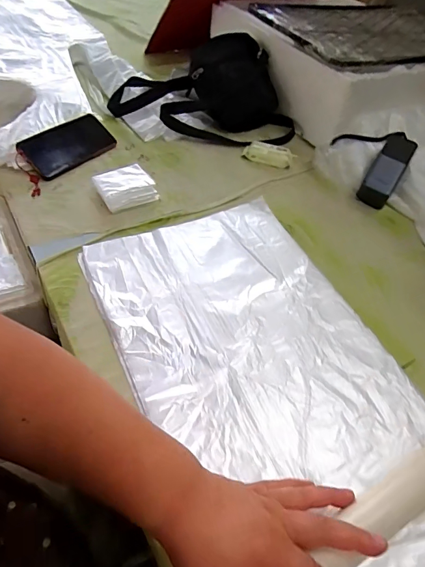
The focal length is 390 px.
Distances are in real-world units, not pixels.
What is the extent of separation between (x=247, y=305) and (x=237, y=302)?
15 mm

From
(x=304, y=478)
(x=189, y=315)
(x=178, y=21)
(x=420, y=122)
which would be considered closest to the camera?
(x=304, y=478)

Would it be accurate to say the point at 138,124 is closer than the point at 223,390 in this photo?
No

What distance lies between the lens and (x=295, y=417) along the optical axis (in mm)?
430

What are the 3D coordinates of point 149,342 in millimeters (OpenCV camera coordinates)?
(-76, 70, 471)

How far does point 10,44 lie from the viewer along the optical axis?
3.040 feet

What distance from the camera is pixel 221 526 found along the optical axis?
29.0 cm

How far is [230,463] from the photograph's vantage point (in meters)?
0.392

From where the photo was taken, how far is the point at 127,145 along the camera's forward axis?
2.512 feet

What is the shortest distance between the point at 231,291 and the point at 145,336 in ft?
0.436

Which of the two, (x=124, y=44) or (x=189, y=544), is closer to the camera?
(x=189, y=544)

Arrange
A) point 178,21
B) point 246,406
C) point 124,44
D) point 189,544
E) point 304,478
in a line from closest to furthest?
1. point 189,544
2. point 304,478
3. point 246,406
4. point 178,21
5. point 124,44

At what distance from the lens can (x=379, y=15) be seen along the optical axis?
36.61 inches

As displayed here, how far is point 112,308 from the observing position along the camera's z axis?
1.635 ft

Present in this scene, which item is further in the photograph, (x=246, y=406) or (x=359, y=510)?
(x=246, y=406)

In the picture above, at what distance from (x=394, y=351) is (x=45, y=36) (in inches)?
42.79

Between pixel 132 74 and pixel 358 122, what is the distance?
1.678 ft

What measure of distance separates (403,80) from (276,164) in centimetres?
29.5

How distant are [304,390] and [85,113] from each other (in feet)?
2.120

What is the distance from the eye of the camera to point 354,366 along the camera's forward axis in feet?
1.566

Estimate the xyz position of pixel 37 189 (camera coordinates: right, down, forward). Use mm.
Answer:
(-288, -154, 648)

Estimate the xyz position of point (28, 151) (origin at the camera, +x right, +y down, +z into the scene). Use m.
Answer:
(-0.314, -0.225, 0.673)

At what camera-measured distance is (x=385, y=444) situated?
1.364 feet
